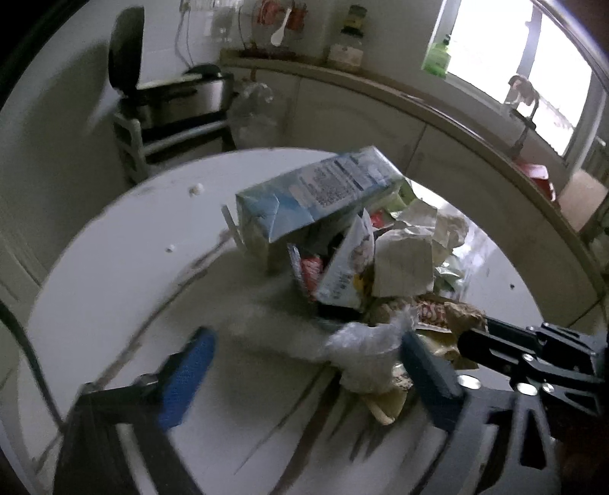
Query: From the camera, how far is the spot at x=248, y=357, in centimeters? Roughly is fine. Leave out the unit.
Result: 16
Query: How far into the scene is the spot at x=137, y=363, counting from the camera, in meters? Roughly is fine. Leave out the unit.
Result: 0.14
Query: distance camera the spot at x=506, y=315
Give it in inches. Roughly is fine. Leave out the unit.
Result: 9
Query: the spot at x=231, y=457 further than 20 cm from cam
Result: no
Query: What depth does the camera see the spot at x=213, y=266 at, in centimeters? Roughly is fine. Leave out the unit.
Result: 20
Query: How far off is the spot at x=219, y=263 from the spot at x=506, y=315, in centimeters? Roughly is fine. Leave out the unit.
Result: 35
